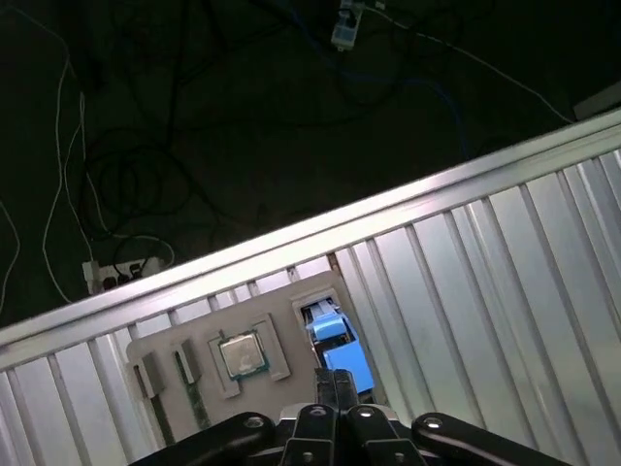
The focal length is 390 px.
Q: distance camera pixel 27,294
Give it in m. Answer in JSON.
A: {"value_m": 1.182}
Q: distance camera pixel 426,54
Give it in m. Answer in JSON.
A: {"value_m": 1.237}
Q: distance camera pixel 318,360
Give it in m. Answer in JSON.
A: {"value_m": 0.207}
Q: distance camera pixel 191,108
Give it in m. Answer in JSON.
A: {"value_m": 1.208}
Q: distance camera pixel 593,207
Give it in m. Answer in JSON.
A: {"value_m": 0.374}
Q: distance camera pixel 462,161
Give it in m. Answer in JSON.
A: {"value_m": 1.224}
